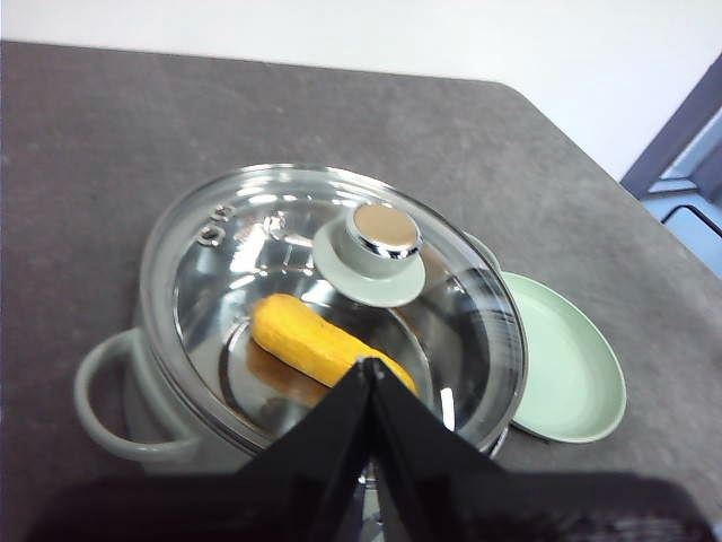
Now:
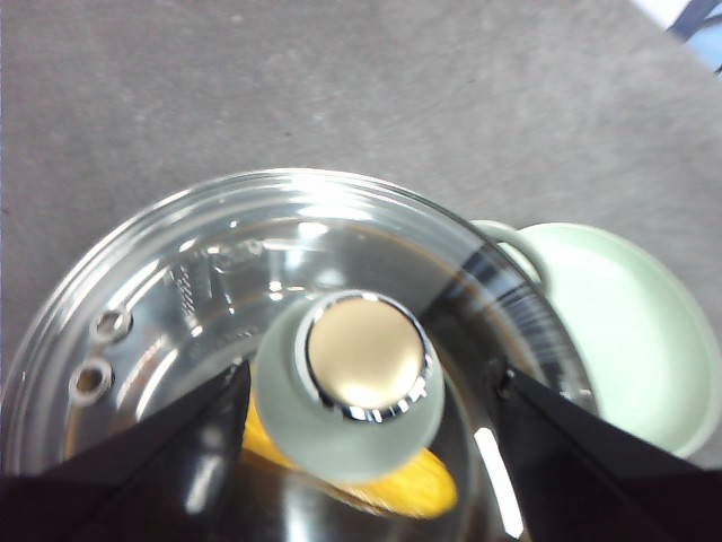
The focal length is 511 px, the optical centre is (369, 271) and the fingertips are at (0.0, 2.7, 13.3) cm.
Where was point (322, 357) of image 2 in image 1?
[362, 225]
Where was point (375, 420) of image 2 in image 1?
[387, 257]
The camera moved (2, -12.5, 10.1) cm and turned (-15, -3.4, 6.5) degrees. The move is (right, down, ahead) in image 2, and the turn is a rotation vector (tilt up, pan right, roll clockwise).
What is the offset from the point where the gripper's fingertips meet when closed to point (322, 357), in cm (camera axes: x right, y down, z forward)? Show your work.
In image 1: (362, 225)
Lens distortion: small
Without the rotation = (362, 225) rotated by (15, 3.4, -6.5) degrees = (380, 83)
Shift in y = 83 - 357 = -274 px
Pixels from centre = 83 - 271 = -188 px
Depth = (focal length × move down - pixels from centre × move ahead) / shift = (511 × (-12.5) - (-188) × 10.1) / (-274) = (-6387.5 - (-1898.8)) / (-274) = -4488.7 / (-274) = 16.4 cm
Right of the camera = (x - centre x) × depth / focal length = (322 - 369) × 16.4 / 511 = -1.5 cm
Down from the camera = (y - centre y) × depth / focal length = (357 - 271) × 16.4 / 511 = 2.8 cm
From the fingertips = (right, down, depth) - fingertips = (-1.5, 2.8, 16.4) - (0.0, 2.7, 13.3) = (-1.5, 0.1, 3.1) cm
Between the fingers? no
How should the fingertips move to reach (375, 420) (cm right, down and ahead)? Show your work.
In image 1: (387, 257)
Lens distortion: small
Without the rotation = (387, 257) rotated by (15, 3.4, -6.5) degrees = (409, 115)
Shift in y = 115 - 420 = -305 px
Pixels from centre = 115 - 271 = -156 px
Depth = (focal length × move down - pixels from centre × move ahead) / shift = (511 × (-12.5) - (-156) × 10.1) / (-305) = (-6387.5 - (-1575.6)) / (-305) = -4811.9 / (-305) = 15.8 cm
Right of the camera = (x - centre x) × depth / focal length = (375 - 369) × 15.8 / 511 = 0.2 cm
Down from the camera = (y - centre y) × depth / focal length = (420 - 271) × 15.8 / 511 = 4.6 cm
From the fingertips = (right, down, depth) - fingertips = (0.2, 4.6, 15.8) - (0.0, 2.7, 13.3) = (0.2, 1.9, 2.5) cm
Between the fingers? no
